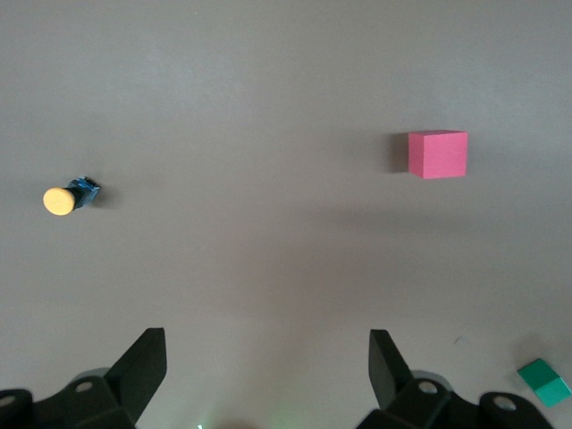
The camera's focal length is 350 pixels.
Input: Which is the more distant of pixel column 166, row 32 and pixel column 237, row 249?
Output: Pixel column 237, row 249
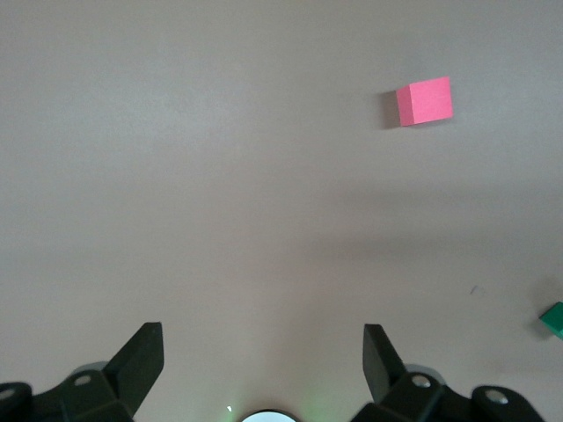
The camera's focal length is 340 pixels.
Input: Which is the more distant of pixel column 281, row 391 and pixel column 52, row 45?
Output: Pixel column 281, row 391
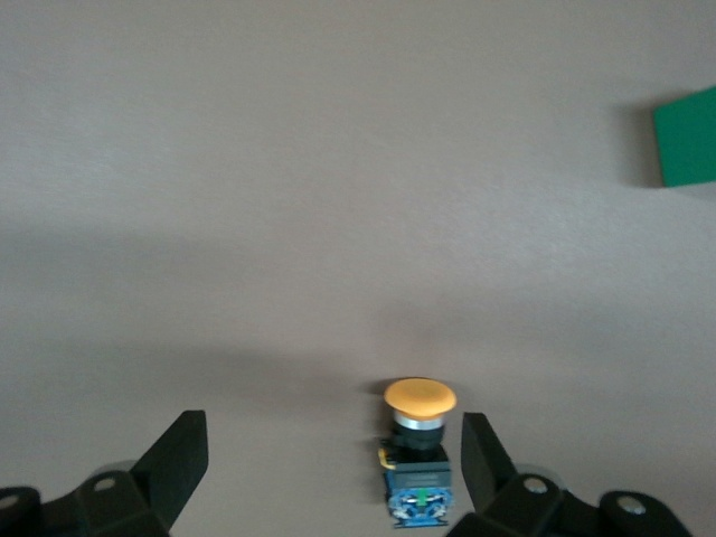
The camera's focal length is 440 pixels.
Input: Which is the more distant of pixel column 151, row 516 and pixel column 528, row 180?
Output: Pixel column 528, row 180
